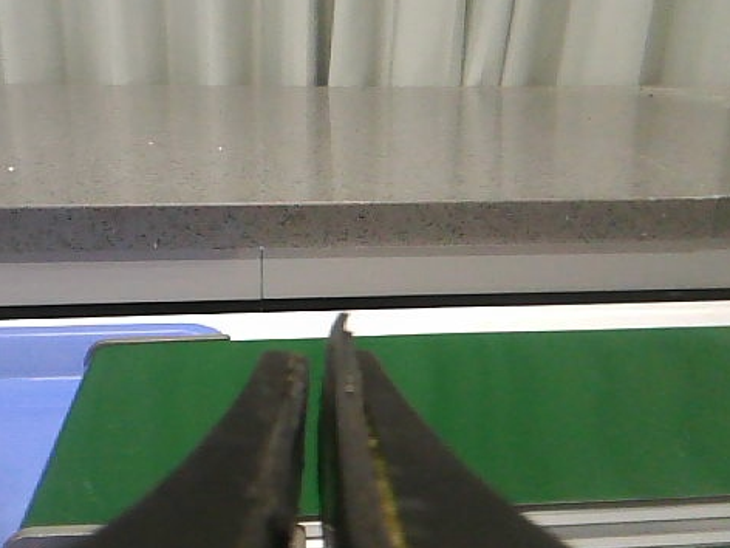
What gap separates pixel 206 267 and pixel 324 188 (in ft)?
0.40

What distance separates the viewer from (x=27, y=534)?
29.2 cm

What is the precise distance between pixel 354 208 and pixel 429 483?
0.54 metres

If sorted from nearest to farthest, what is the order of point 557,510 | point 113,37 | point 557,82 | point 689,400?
point 557,510
point 689,400
point 113,37
point 557,82

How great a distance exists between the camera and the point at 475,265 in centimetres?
64.6

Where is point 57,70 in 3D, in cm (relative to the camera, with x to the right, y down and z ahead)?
(-46.6, -30.8, 111.6)

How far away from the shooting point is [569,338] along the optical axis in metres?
0.46

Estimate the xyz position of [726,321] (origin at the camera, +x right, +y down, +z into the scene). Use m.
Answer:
(0.291, 0.037, 0.642)

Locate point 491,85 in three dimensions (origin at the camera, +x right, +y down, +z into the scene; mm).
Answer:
(200, -299, 1207)

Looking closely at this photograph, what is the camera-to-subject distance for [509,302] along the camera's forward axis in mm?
667

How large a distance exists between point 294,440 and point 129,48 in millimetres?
1139

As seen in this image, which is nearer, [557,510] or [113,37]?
[557,510]

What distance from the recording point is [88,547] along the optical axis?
6.4cm

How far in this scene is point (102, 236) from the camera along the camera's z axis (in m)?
0.59

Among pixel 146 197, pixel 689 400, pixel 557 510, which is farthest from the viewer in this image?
pixel 146 197

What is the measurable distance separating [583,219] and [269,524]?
1.985 ft

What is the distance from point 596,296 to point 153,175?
15.90 inches

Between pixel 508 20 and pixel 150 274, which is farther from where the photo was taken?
pixel 508 20

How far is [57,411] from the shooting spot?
1.592 ft

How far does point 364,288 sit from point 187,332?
16.9 centimetres

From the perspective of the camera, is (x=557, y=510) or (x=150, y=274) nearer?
(x=557, y=510)

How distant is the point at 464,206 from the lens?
24.54 inches

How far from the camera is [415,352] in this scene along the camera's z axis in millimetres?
438
